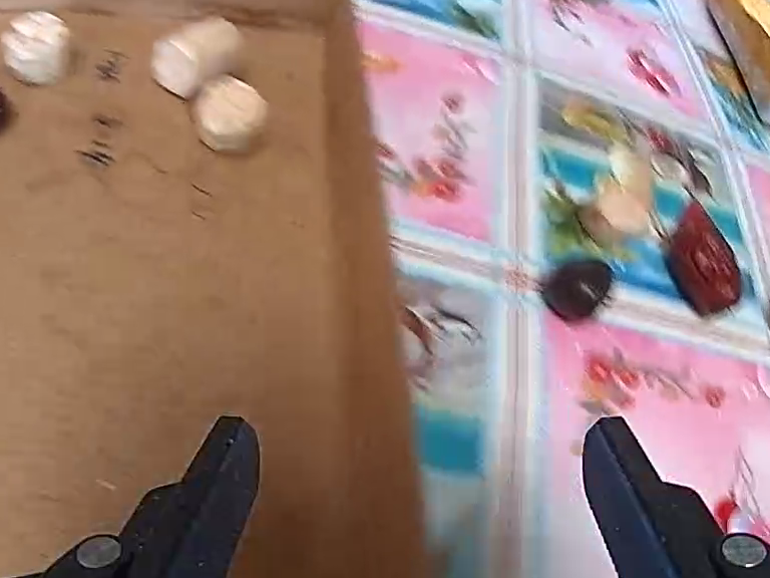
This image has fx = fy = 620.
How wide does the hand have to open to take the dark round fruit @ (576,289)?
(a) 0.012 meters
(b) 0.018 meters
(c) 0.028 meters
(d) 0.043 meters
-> c
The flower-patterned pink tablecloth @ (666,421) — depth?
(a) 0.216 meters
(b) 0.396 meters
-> a
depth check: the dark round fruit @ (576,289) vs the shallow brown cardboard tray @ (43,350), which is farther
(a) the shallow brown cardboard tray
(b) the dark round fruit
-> b
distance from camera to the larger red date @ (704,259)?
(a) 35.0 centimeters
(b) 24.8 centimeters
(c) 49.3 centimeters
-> b
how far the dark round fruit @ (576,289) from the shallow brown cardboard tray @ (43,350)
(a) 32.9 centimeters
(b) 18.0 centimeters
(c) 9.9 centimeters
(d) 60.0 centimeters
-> b
